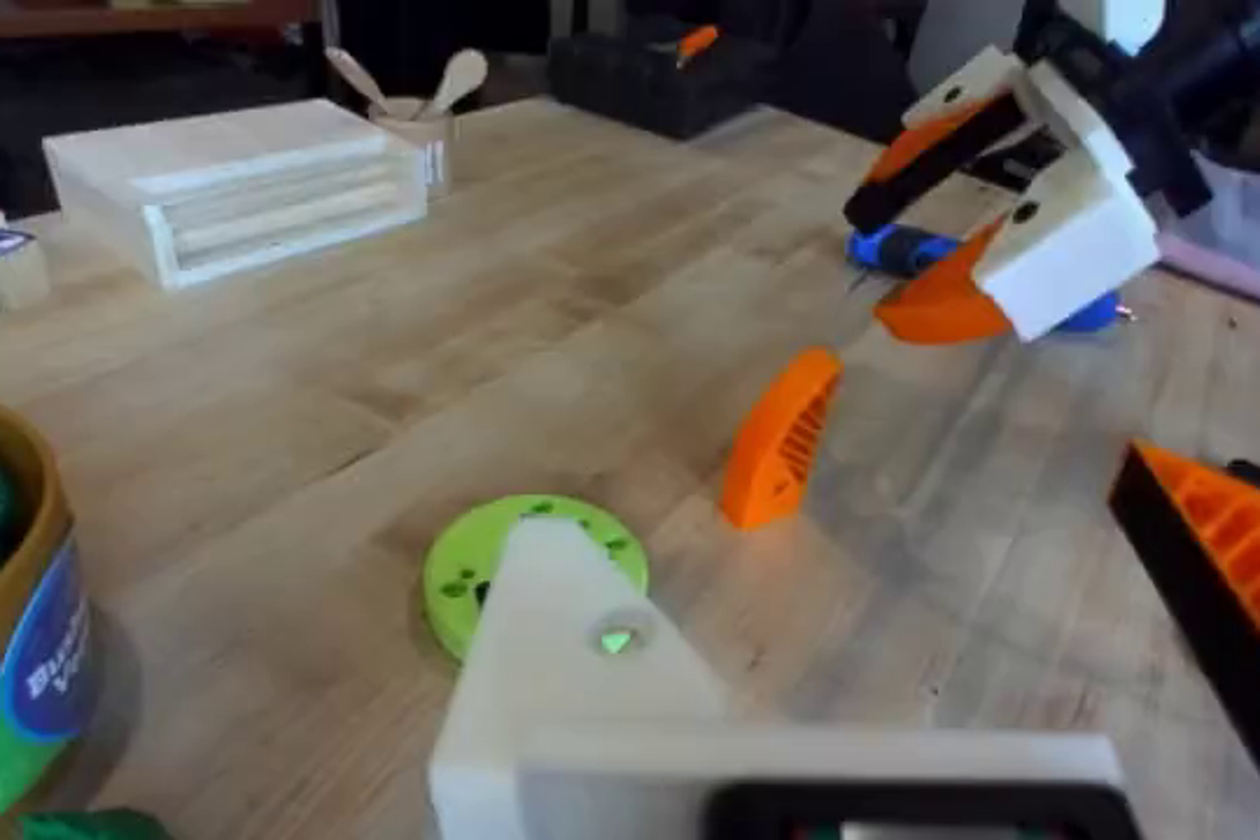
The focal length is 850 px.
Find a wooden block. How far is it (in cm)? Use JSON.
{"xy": [19, 288], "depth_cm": 47.3}
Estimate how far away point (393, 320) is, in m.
0.53
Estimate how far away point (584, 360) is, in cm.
52.6
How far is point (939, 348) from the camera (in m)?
0.62
